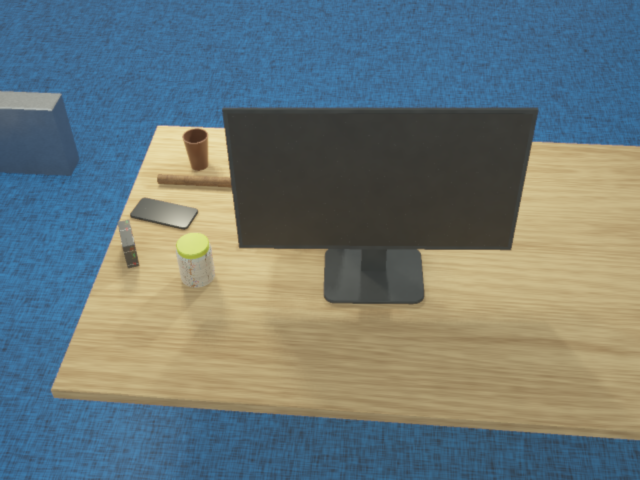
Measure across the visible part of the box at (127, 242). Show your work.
True size: about 10.6 cm
Opposite edges: (123, 221), (133, 266)
Size in pixels = sqrt((133 - 123)^2 + (266 - 221)^2) = 46 px
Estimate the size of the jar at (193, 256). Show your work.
True size: about 11.9 cm
Opposite edges: (190, 233), (199, 286)
Size in pixels = sqrt((199 - 190)^2 + (286 - 233)^2) = 54 px
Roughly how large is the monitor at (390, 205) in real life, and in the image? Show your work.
True size: about 58.4 cm
Opposite edges: (234, 205), (519, 205)
Size in pixels = 519 - 234 = 285 px
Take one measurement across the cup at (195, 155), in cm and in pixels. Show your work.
True size: about 10.7 cm
Opposite edges: (194, 128), (196, 170)
Size in pixels = sqrt((196 - 194)^2 + (170 - 128)^2) = 42 px
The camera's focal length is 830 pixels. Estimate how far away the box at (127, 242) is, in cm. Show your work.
Depth = focal length * true size / size in pixels = 830 * 10.6 / 46 = 191.3 cm
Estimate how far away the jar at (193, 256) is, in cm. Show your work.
Depth = focal length * true size / size in pixels = 830 * 11.9 / 54 = 182.9 cm
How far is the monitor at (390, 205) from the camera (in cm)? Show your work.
Depth = focal length * true size / size in pixels = 830 * 58.4 / 285 = 170.1 cm
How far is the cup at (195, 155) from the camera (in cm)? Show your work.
Depth = focal length * true size / size in pixels = 830 * 10.7 / 42 = 211.5 cm
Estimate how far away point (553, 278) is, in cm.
183.4
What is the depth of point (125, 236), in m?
1.860
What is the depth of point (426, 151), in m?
1.600
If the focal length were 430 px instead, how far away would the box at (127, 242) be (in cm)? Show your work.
Depth = focal length * true size / size in pixels = 430 * 10.6 / 46 = 99.1 cm
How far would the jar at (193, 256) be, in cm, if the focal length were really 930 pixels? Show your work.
Depth = focal length * true size / size in pixels = 930 * 11.9 / 54 = 204.9 cm
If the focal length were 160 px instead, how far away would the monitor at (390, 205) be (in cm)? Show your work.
Depth = focal length * true size / size in pixels = 160 * 58.4 / 285 = 32.8 cm
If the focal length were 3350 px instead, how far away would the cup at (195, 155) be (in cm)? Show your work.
Depth = focal length * true size / size in pixels = 3350 * 10.7 / 42 = 853.5 cm
